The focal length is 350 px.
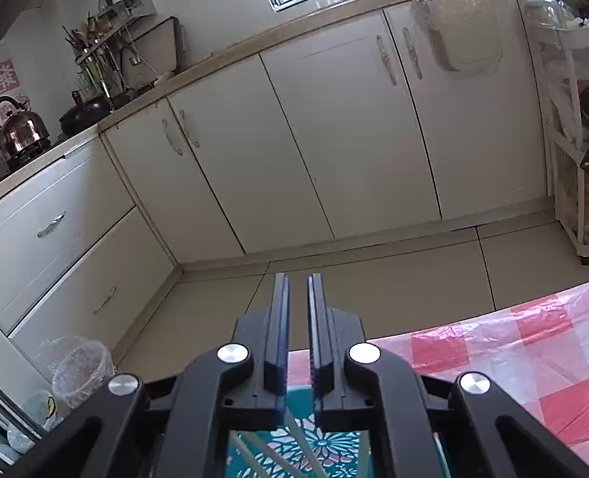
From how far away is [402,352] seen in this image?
1.105 ft

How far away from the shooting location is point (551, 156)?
0.79 meters

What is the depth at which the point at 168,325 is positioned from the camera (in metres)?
1.29

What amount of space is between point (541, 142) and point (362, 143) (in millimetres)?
550

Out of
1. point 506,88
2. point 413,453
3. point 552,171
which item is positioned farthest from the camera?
point 552,171

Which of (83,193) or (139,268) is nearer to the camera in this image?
(83,193)

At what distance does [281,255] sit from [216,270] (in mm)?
333

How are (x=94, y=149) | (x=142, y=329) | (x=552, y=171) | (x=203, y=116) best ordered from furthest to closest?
(x=142, y=329)
(x=94, y=149)
(x=203, y=116)
(x=552, y=171)

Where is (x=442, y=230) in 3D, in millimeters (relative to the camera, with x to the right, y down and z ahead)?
(490, -20, 1088)

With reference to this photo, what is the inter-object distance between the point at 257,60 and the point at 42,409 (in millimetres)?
1176

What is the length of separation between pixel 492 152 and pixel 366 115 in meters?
0.39

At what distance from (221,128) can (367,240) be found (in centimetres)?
61.2

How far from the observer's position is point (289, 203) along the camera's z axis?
46.17 inches

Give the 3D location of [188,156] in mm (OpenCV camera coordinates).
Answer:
(-372, -282, 1162)

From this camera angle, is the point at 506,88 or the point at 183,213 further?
the point at 183,213

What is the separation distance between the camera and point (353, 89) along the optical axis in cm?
88.9

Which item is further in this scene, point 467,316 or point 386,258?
point 386,258

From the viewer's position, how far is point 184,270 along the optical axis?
155.8 cm

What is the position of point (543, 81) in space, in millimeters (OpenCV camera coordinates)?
(667, -398, 690)

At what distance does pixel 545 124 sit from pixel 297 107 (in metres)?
0.73

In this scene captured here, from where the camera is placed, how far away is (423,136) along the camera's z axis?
2.989 feet

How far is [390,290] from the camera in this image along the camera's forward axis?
1.02m

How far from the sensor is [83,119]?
1241 millimetres
